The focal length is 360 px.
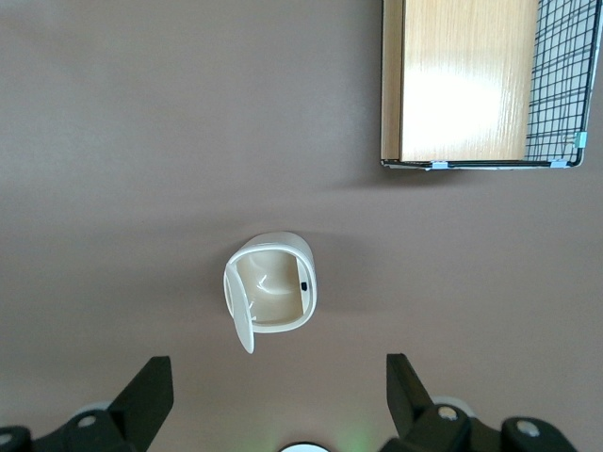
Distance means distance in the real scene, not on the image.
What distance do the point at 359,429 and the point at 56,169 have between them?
2.456 feet

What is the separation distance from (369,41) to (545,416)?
30.03 inches

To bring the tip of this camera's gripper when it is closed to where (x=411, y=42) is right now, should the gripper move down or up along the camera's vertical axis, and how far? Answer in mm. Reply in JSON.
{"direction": "up", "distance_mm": 276}

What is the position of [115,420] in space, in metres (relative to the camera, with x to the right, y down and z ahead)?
(-0.054, 0.055, 0.103)

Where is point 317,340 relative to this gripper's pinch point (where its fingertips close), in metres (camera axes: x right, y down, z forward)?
(0.031, 0.160, 0.525)

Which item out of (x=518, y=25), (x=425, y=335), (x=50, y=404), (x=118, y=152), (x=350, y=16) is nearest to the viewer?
(x=518, y=25)

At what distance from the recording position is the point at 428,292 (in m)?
0.655

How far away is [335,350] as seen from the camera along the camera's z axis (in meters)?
0.682

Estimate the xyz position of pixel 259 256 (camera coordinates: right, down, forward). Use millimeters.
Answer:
(-75, 48, 589)

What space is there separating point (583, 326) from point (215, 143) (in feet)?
2.422

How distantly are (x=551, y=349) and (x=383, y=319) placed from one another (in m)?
0.318

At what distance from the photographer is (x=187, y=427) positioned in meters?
0.724

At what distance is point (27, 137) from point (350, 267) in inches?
24.12

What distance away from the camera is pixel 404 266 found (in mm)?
648

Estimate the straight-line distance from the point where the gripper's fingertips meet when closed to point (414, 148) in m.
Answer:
0.372

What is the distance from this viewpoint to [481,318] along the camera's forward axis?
661 mm

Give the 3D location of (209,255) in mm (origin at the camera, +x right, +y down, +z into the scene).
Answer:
(-174, 52, 657)

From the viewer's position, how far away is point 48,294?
68.2 cm

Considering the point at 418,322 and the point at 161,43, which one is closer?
the point at 161,43

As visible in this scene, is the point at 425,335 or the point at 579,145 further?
the point at 425,335

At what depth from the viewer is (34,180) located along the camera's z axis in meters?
0.643

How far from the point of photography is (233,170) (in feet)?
2.059

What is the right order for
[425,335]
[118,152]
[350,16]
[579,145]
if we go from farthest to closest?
[425,335]
[118,152]
[350,16]
[579,145]

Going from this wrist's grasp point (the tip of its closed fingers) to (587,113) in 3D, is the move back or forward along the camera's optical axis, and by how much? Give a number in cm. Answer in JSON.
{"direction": "forward", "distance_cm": 20.1}

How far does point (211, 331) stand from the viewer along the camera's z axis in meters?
0.684

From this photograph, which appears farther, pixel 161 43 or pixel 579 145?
pixel 161 43

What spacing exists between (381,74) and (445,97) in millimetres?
174
